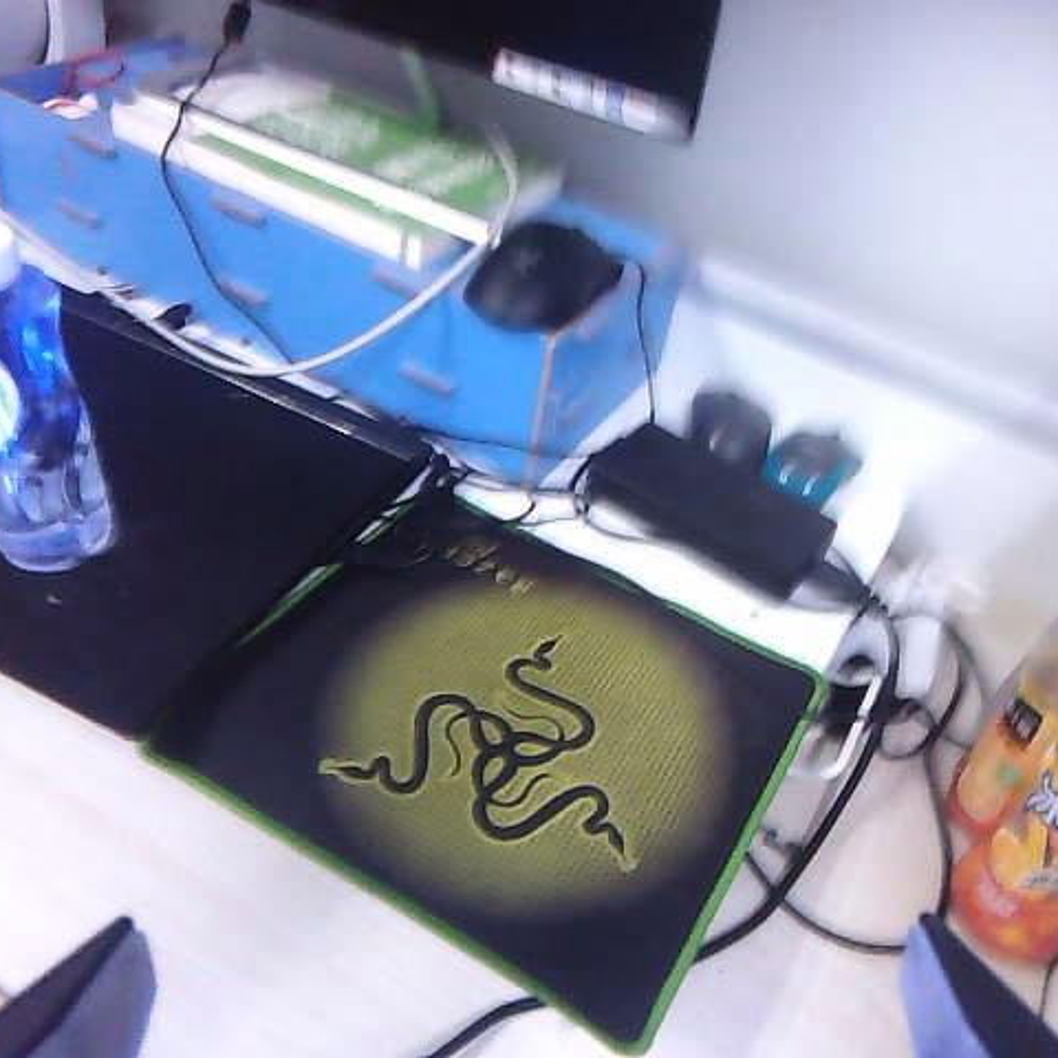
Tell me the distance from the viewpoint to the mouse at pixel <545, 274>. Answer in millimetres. roughly 618 mm
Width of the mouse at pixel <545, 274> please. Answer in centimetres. roughly 6.6 cm
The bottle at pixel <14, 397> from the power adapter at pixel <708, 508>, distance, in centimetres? roughly 38.7 cm
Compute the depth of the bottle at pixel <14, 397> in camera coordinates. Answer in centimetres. roughly 44.6 cm
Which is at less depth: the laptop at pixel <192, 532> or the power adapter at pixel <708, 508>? the laptop
